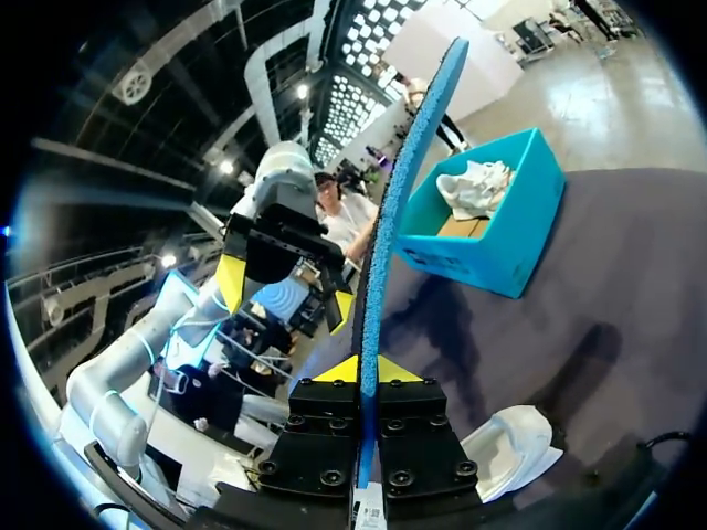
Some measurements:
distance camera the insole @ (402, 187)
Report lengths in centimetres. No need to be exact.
7
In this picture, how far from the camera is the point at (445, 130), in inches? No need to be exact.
129
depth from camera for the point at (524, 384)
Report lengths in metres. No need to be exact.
0.22
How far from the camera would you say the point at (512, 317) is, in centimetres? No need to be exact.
31
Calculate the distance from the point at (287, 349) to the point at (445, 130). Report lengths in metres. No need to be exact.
4.58
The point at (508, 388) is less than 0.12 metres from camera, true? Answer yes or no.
No
